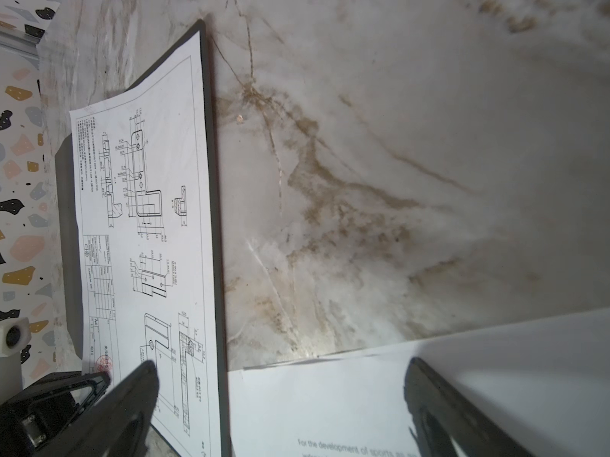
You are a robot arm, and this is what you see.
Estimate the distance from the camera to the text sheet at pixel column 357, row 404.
114 mm
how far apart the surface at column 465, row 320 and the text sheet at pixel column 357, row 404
58 mm
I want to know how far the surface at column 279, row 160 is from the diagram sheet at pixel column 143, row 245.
170 mm
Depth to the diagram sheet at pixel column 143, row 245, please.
222 mm
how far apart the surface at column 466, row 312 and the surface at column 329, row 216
59 mm
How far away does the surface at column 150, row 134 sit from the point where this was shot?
203 mm
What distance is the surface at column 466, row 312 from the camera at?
89 mm
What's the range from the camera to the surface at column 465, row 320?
89 mm
